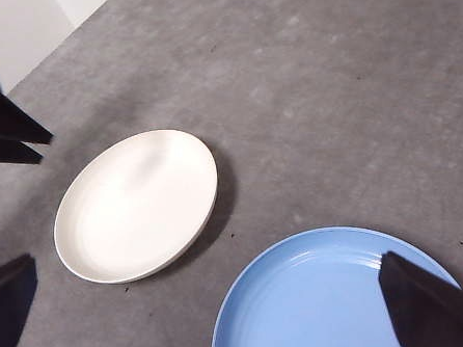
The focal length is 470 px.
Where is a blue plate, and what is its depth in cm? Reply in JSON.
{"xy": [304, 336], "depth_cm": 38.1}
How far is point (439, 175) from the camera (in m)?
0.433
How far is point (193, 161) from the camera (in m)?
0.541
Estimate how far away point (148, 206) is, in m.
0.535
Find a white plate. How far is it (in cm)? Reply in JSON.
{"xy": [138, 204], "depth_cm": 54.5}
